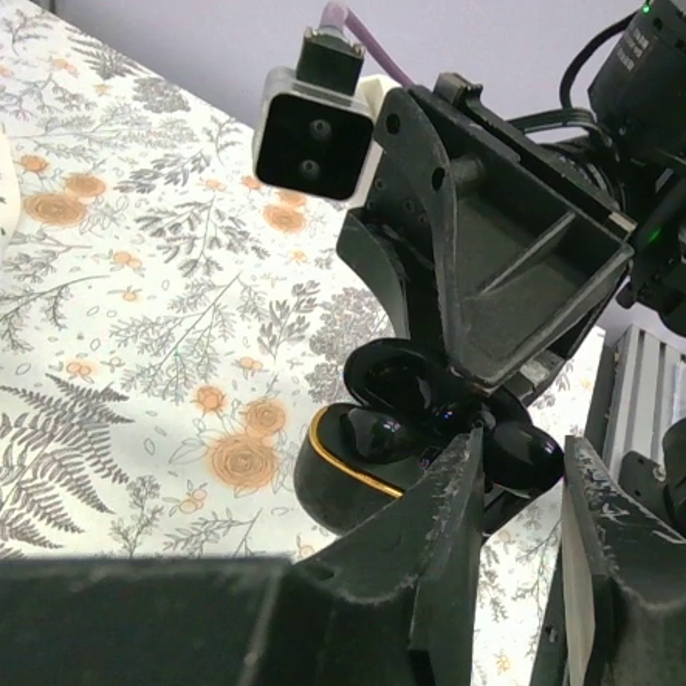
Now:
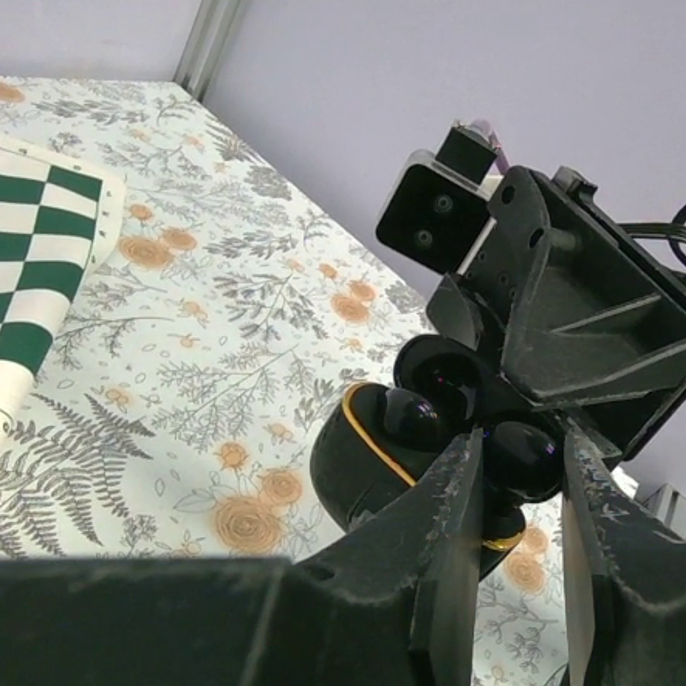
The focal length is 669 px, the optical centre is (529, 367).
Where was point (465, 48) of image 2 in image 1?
out of view
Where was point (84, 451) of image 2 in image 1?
[65, 430]
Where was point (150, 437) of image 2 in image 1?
[125, 400]
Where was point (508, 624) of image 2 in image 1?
hidden
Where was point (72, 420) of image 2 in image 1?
[42, 403]
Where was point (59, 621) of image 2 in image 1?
on the gripper
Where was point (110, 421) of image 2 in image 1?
[80, 395]
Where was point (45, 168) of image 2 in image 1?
out of view
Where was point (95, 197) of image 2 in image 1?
out of view
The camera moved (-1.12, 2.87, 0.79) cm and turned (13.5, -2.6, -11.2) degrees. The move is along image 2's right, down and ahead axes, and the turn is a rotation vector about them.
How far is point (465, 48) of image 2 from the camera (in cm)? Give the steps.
In image 1: out of view, so can't triangulate
Estimated depth: about 67.9 cm
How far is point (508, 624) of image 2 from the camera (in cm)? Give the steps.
In image 1: hidden, so can't triangulate
Estimated depth: about 49.2 cm
